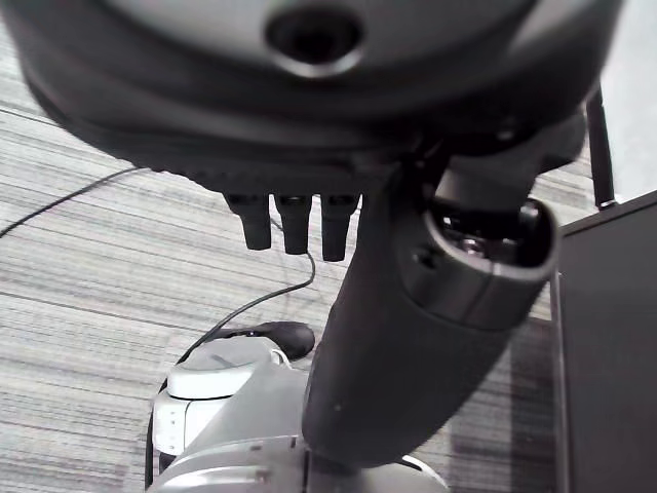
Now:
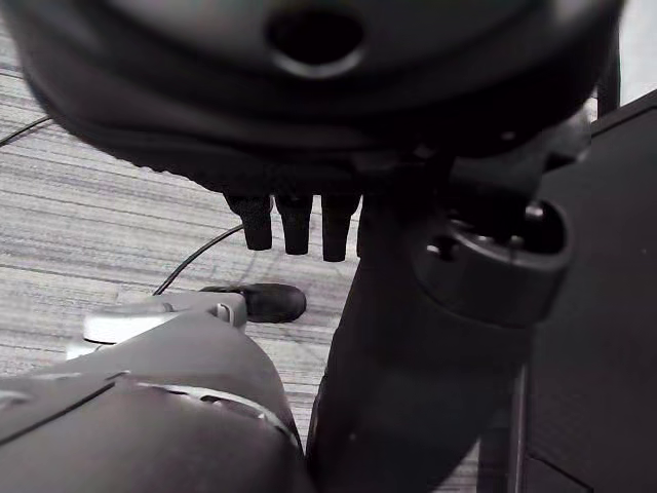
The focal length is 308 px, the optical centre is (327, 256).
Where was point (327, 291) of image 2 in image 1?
hidden
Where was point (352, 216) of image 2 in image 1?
on the gripper
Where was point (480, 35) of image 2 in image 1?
on the gripper
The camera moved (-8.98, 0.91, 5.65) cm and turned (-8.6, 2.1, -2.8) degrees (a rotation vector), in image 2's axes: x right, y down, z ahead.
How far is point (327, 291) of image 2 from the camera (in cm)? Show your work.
In image 1: hidden, so can't triangulate
Depth by eye ≈ 58.1 cm
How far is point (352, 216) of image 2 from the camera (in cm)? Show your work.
In image 1: it moves with the camera, so can't triangulate
Depth by eye ≈ 13.9 cm
